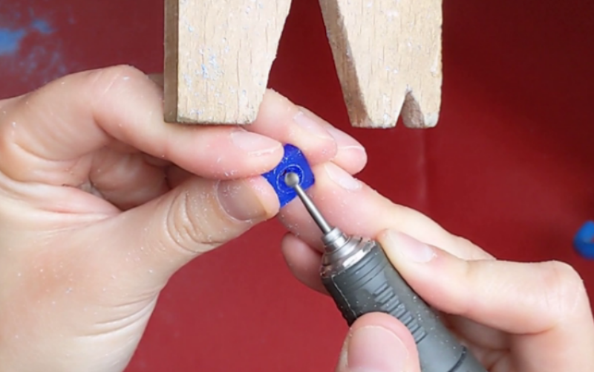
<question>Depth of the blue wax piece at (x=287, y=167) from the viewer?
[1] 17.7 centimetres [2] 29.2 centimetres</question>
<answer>2</answer>
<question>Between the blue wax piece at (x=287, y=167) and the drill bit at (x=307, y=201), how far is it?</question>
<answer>1.2 centimetres.</answer>
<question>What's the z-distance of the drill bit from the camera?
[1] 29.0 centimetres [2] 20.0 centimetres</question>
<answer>1</answer>
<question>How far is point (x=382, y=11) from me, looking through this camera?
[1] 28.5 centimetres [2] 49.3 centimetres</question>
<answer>1</answer>
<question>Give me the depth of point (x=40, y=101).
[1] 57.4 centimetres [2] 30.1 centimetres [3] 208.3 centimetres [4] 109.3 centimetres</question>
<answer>2</answer>
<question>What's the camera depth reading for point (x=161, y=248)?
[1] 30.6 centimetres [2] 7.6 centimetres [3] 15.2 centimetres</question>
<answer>1</answer>
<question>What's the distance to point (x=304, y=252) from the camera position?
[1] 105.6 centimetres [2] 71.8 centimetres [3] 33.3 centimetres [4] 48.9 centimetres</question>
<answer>3</answer>
